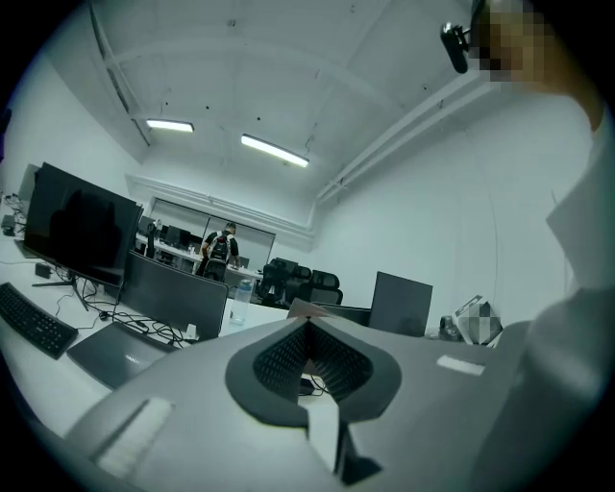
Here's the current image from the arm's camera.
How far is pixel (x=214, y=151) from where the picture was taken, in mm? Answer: 2913 mm
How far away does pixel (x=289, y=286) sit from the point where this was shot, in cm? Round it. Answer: 215 cm
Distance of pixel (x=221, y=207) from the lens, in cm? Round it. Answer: 308 cm
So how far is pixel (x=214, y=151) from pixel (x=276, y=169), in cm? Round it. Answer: 168 cm
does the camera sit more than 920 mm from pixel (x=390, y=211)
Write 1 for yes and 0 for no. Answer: 1
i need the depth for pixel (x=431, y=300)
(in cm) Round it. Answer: 95 cm
